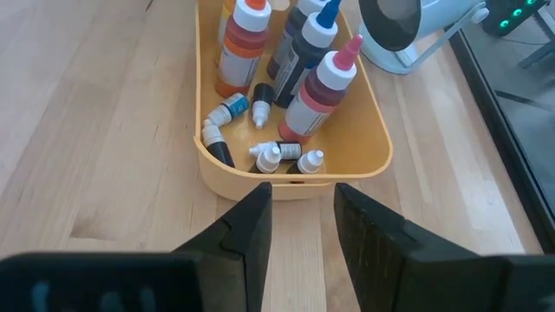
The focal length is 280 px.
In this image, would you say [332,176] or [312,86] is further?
[312,86]

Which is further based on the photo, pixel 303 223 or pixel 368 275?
pixel 303 223

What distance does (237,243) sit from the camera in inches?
2.49

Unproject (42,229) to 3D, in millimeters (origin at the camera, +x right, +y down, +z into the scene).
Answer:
(-155, 48, 185)

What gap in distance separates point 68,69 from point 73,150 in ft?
0.272

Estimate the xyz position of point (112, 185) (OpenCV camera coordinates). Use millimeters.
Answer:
(-124, 22, 213)

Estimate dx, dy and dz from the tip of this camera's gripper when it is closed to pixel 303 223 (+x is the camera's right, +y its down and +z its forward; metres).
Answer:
(0.014, 0.040, 0.140)

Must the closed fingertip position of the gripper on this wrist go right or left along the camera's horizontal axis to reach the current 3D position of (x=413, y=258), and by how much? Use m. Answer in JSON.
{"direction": "right", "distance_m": 0.017}

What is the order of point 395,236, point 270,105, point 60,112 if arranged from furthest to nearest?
1. point 270,105
2. point 60,112
3. point 395,236

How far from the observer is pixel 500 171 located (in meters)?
0.379

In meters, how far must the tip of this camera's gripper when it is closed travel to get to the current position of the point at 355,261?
0.031

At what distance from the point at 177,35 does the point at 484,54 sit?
3.410 m

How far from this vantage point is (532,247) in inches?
12.91

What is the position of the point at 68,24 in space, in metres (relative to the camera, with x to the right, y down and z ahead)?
(-0.200, -0.127, 0.269)

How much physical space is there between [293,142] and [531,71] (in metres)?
3.854

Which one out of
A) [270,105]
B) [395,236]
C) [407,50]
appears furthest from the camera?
[407,50]

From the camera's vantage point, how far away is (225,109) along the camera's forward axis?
25.9 centimetres

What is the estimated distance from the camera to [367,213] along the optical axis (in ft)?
0.257

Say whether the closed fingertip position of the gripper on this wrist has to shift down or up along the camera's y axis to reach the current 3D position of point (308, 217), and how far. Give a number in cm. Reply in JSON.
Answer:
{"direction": "down", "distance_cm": 3.6}

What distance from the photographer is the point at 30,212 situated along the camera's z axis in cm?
18.7

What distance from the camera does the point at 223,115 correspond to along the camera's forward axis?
0.256 meters

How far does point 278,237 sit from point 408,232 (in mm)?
178

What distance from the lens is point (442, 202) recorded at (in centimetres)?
31.7

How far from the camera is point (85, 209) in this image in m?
0.199

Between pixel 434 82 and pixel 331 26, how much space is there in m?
0.285

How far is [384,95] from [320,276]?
25.4cm

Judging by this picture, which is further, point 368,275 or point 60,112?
point 60,112
